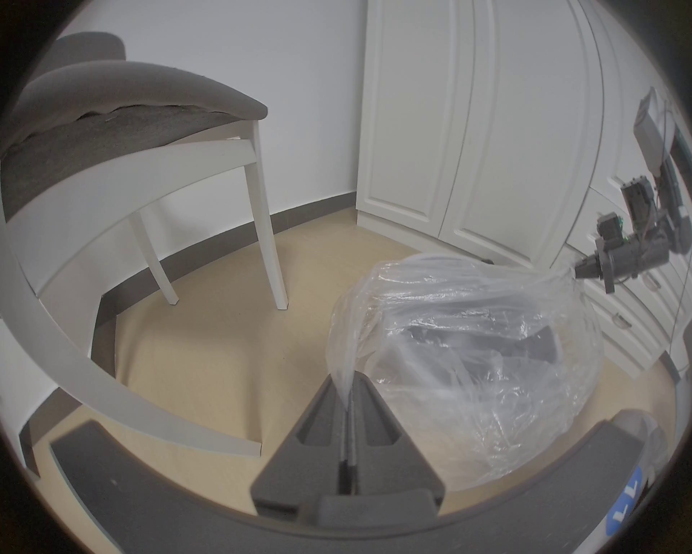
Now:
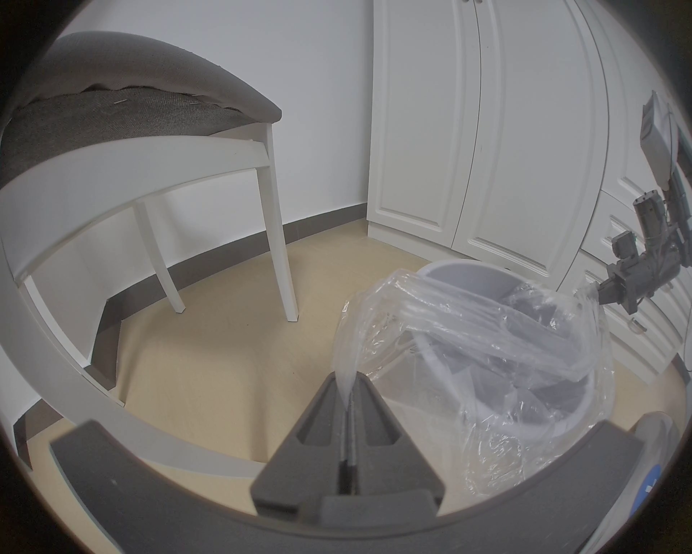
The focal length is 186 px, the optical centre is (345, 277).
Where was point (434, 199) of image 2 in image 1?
[422, 190]
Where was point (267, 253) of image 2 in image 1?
[256, 244]
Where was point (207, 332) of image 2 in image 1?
[201, 322]
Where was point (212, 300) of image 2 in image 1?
[204, 291]
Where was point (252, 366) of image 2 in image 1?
[245, 353]
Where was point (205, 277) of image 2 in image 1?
[197, 268]
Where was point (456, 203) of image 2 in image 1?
[443, 194]
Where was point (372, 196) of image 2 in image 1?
[361, 185]
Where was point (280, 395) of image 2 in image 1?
[272, 380]
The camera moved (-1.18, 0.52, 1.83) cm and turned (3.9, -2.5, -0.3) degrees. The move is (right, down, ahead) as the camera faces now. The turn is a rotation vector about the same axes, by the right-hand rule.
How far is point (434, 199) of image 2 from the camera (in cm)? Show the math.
Match in image 1: (422, 190)
Lens distortion: too large to triangulate
Estimated depth: about 58.8 cm
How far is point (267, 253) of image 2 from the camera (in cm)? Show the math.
Match in image 1: (256, 244)
Lens distortion: small
Corrected for the turn = (256, 244) rotated by (-3.9, 2.5, 0.3) degrees = (267, 257)
Parallax in y = 257 - 253 = 4 px, too small to triangulate
Estimated depth: about 74.6 cm
